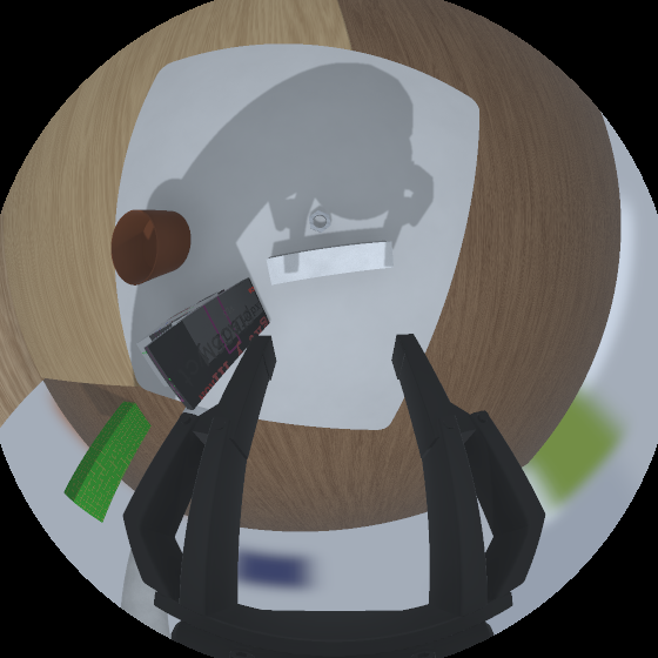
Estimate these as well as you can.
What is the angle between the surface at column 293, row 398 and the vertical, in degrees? 90
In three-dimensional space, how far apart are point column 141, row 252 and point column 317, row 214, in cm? 17.5
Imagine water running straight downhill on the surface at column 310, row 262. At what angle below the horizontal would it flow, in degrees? 0
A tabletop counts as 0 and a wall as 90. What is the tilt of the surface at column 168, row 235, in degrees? 90
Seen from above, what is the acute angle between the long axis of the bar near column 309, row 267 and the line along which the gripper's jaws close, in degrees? 7
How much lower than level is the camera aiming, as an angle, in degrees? 65
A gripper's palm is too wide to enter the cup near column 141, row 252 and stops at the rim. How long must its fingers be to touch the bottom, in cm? 4.2
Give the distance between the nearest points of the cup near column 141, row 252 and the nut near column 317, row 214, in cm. 10.9
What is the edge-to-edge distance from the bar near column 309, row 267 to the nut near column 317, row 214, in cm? 1.2
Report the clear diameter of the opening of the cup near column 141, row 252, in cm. 5.8
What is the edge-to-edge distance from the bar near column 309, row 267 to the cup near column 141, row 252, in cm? 8.0
